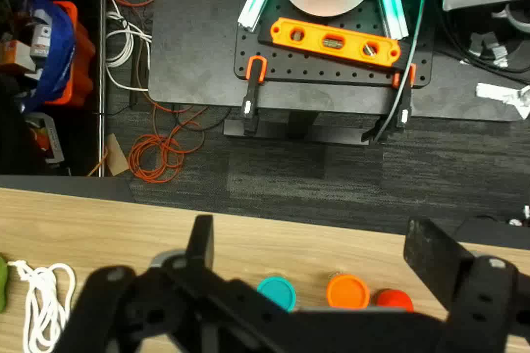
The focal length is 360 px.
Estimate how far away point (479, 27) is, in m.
0.537
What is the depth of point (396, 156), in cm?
153.2
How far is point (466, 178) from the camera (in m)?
1.501
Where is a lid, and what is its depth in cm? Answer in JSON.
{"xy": [347, 288], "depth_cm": 44.8}
